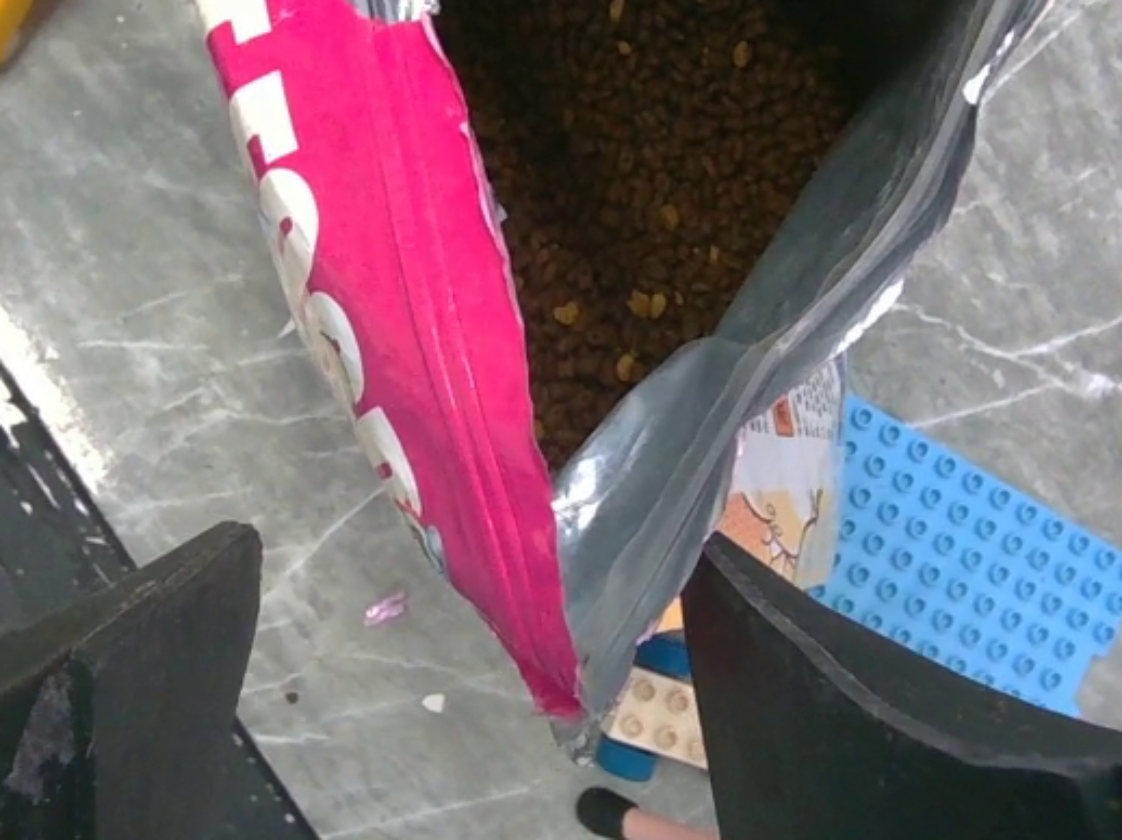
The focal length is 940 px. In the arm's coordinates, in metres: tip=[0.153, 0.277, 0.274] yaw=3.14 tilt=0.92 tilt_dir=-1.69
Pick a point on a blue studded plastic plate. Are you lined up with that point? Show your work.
Blue studded plastic plate: at (971, 572)
Going straight down, the gripper lands at: (463, 544)
Offset right in the image ~ 0.264 m
Offset up in the image ~ -0.040 m
Image right, in the arm's axes = (cos(yaw), sin(yaw)) = (cos(3.14), sin(3.14)) = (-1.000, 0.002)
Image up, in the arm's axes = (-sin(yaw), cos(yaw)) = (-0.002, -1.000)
Move = offset right * image right + offset up * image up = 0.264 * (-1.000, 0.002) + (-0.040) * (-0.002, -1.000) = (-0.264, 0.041) m
Goal = tip + move = (0.153, 0.277) + (-0.264, 0.041) = (-0.111, 0.318) m
Distance to move = sqrt((-0.264)**2 + 0.041**2) = 0.267 m
Lined up (within 0.02 m)? 0.267 >= 0.02, so no
